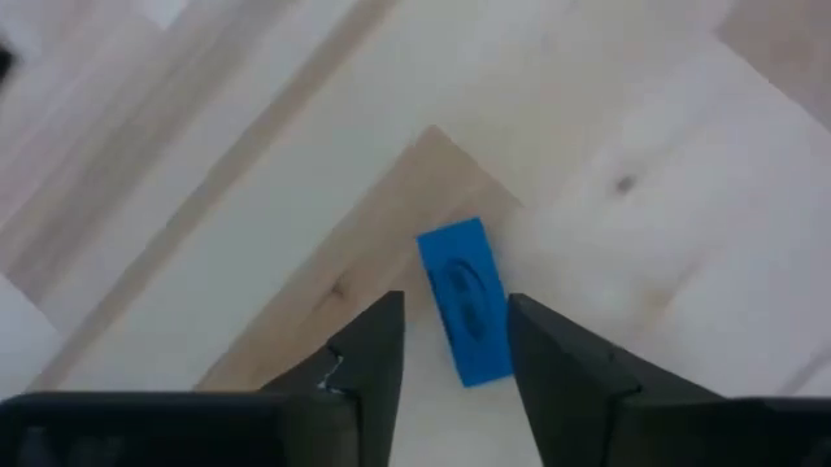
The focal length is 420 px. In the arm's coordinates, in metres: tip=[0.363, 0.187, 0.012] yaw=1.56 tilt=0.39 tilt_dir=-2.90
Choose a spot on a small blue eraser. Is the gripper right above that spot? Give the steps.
Small blue eraser: at (466, 301)
Where the gripper would land: (457, 299)
Error right in the picture ≈ 0.003 m
Error up in the picture ≈ -0.001 m
Picture right, in the arm's axes = (cos(yaw), sin(yaw)) = (cos(1.56), sin(1.56)) = (0.011, 1.000)
Picture up, in the arm's axes = (-sin(yaw), cos(yaw)) = (-1.000, 0.011)
Move = error right * picture right + error up * picture up = 0.003 * (0.011, 1.000) + (-0.001) * (-1.000, 0.011) = (0.001, 0.003) m
Target = tip + move = (0.363, 0.187) + (0.001, 0.003) = (0.364, 0.190) m
Distance to move = sqrt(0.001^2 + 0.003^2) = 0.003 m
Lined up (within 0.02 m)? 0.003 < 0.02, so yes
